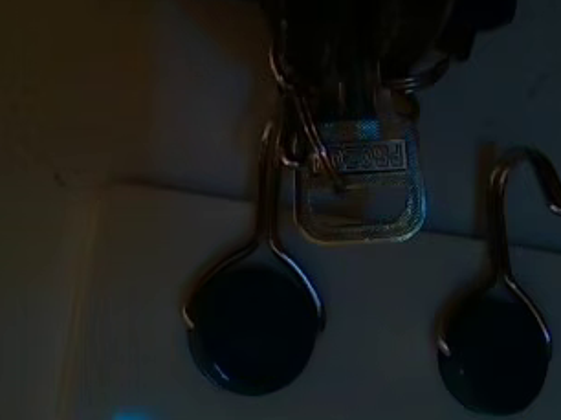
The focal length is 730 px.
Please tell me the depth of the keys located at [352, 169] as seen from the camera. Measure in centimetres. 11.5 centimeters.
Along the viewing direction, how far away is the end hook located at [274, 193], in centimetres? 12.1 centimeters.
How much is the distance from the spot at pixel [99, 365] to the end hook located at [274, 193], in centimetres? 3.8 centimeters.
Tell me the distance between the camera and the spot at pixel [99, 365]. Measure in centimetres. 11.4 centimeters.
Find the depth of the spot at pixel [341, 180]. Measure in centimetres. 11.5 centimeters.
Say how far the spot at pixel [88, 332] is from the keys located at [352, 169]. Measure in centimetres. 4.8 centimeters.
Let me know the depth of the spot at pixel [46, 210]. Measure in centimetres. 11.4 centimeters.
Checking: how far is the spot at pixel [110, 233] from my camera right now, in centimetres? 11.6 centimeters.
